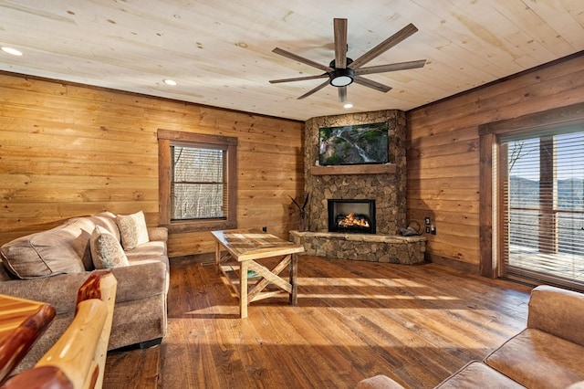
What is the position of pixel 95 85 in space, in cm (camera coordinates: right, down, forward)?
(-273, -151, 352)

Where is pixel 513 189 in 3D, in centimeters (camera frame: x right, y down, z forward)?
(293, -7, 336)

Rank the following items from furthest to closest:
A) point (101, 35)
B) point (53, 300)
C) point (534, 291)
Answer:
1. point (101, 35)
2. point (53, 300)
3. point (534, 291)

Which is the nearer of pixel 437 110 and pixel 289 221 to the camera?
pixel 437 110

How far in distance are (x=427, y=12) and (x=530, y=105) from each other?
6.70ft

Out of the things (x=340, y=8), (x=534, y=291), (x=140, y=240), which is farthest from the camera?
(x=140, y=240)

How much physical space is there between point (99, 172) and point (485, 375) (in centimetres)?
447

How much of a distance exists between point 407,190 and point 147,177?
4.35 meters

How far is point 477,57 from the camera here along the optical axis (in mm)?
2748

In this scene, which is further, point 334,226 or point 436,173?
point 334,226

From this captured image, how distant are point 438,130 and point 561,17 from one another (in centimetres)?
198

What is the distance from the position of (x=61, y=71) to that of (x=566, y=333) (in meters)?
5.05

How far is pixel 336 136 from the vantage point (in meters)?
4.72

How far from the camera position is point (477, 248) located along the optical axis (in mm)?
3586

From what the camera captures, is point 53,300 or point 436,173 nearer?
point 53,300

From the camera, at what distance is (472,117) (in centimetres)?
361

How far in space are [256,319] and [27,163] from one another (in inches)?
138

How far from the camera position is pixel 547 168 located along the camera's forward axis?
3.03 m

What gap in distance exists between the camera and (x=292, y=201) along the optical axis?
5160mm

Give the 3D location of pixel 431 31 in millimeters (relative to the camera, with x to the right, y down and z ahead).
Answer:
(1253, -1467, 2285)

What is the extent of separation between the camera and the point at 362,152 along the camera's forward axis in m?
4.55

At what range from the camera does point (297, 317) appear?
2.41m

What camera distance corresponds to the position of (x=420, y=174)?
4355 millimetres
